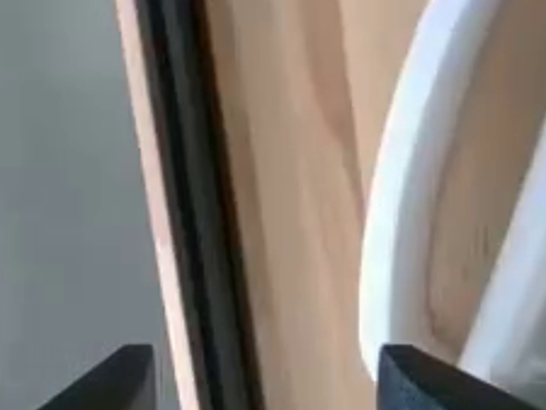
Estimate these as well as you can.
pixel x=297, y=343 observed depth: 32.0 centimeters
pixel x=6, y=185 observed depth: 148.7 centimeters
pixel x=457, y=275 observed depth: 28.6 centimeters
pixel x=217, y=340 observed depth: 32.1 centimeters
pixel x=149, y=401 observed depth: 8.3 centimeters
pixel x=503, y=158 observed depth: 27.3 centimeters
